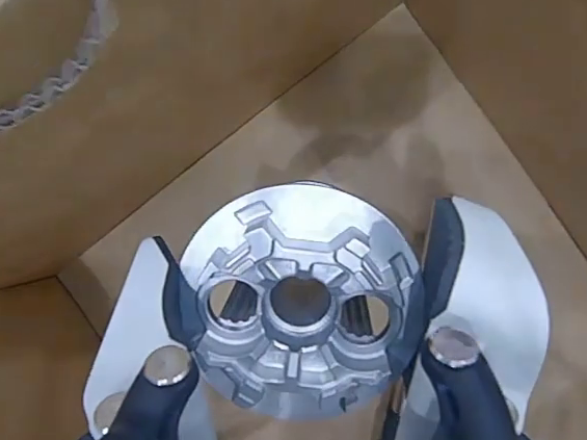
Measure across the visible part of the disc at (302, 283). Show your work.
Actual span ≈ 5.4 cm
Edges: (288, 184), (322, 417)
Span in the image = √((322 − 288)² + (417 − 184)²) = 235 px
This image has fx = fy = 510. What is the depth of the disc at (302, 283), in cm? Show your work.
Distance = focal length × actual span ÷ span in the image = 510 × 5.4 ÷ 235 = 11.7 cm
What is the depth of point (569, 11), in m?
0.13
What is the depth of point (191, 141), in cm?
21.6
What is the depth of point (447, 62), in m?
0.23
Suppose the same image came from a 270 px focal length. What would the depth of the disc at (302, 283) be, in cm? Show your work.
Distance = focal length × actual span ÷ span in the image = 270 × 5.4 ÷ 235 = 6.2 cm
